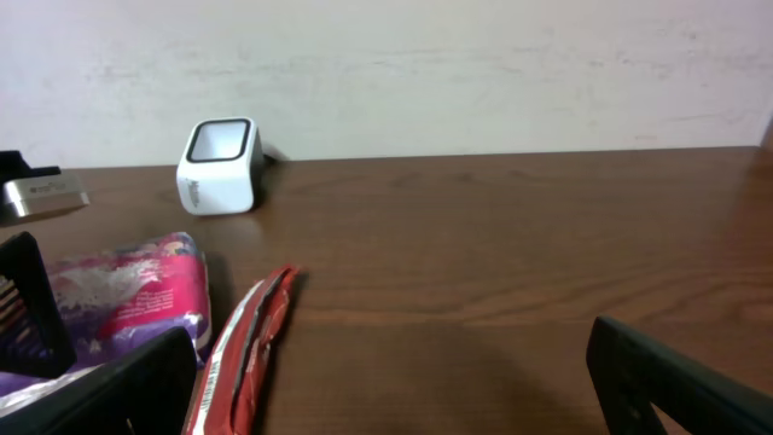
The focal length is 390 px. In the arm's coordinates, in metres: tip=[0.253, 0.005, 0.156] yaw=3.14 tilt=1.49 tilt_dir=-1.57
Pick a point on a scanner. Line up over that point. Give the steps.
Scanner: pixel (220, 163)
Where the gripper would land: below the image
Error right in the image ~ -0.198 m
Error up in the image ~ 0.364 m
Image right, in the arm's axes = (cos(yaw), sin(yaw)) = (cos(3.14), sin(3.14)) = (-1.000, 0.002)
Image up, in the arm's axes = (-sin(yaw), cos(yaw)) = (-0.002, -1.000)
Move = error right * image right + error up * image up = -0.198 * (-1.000, 0.002) + 0.364 * (-0.002, -1.000) = (0.197, -0.364) m
Target = tip + move = (0.253, 0.005) + (0.197, -0.364) = (0.450, -0.359) m
Length of the move = sqrt(0.197**2 + (-0.364)**2) = 0.414 m
Lined up already (within 0.02 m)? 0.414 >= 0.02, so no
